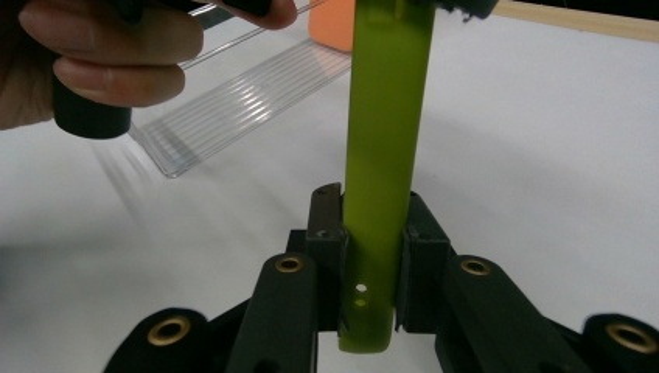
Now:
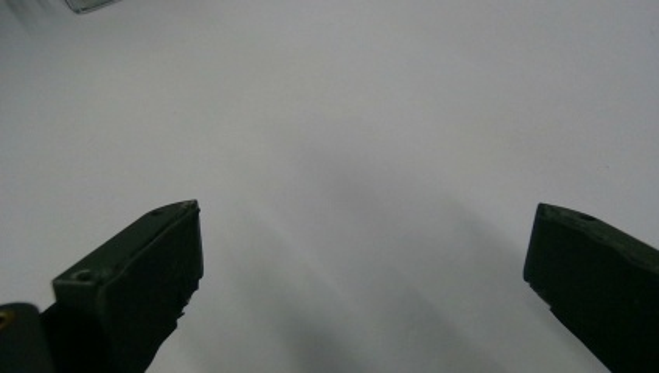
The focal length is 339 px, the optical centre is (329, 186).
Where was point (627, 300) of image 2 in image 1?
on the gripper
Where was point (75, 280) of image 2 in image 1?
on the gripper
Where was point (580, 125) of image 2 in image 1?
out of view
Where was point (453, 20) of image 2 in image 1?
[574, 167]
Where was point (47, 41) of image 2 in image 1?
[141, 212]
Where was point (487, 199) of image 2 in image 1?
out of view
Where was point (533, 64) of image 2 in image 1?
out of view
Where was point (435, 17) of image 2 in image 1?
[552, 163]
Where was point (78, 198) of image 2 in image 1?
out of view
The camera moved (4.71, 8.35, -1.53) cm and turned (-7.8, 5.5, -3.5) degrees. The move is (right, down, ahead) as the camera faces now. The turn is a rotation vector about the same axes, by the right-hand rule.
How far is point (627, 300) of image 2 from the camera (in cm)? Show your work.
In image 1: it moves with the camera, so can't triangulate
Estimated depth: about 6.4 cm
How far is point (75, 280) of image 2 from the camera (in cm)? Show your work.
In image 1: it moves with the camera, so can't triangulate
Estimated depth: about 5.5 cm
